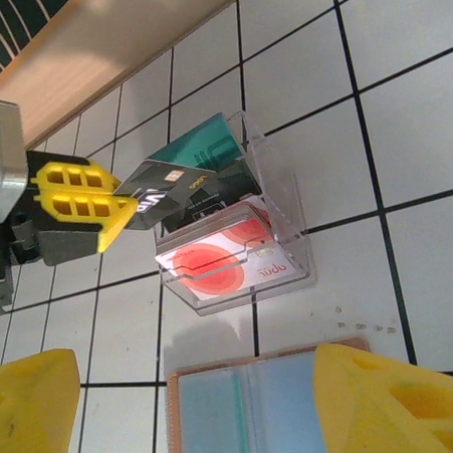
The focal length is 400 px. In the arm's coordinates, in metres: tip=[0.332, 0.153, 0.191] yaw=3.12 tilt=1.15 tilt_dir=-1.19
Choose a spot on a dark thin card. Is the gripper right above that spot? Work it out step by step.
Dark thin card: at (166, 189)
Going straight down, the gripper lands at: (417, 413)
Offset right in the picture ≈ -0.085 m
Offset up in the picture ≈ 0.130 m
Picture right, in the arm's axes = (cos(yaw), sin(yaw)) = (cos(3.12), sin(3.12)) = (-1.000, 0.022)
Picture up, in the arm's axes = (-sin(yaw), cos(yaw)) = (-0.022, -1.000)
Move = offset right * picture right + offset up * picture up = -0.085 * (-1.000, 0.022) + 0.130 * (-0.022, -1.000) = (0.082, -0.132) m
Target = tip + move = (0.332, 0.153) + (0.082, -0.132) = (0.414, 0.021) m
Length of the move = sqrt(0.082^2 + (-0.132)^2) = 0.155 m
Lined up (within 0.02 m)? 0.155 >= 0.02, so no
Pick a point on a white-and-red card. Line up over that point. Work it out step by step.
White-and-red card: at (230, 262)
Going straight down, the gripper lands at: (417, 413)
Offset right in the picture ≈ -0.086 m
Offset up in the picture ≈ 0.101 m
Picture right, in the arm's axes = (cos(yaw), sin(yaw)) = (cos(3.12), sin(3.12)) = (-1.000, 0.022)
Picture up, in the arm's axes = (-sin(yaw), cos(yaw)) = (-0.022, -1.000)
Move = offset right * picture right + offset up * picture up = -0.086 * (-1.000, 0.022) + 0.101 * (-0.022, -1.000) = (0.084, -0.103) m
Target = tip + move = (0.332, 0.153) + (0.084, -0.103) = (0.416, 0.050) m
Length of the move = sqrt(0.084^2 + (-0.103)^2) = 0.133 m
Lined up before moving (within 0.02 m)? 0.133 >= 0.02, so no
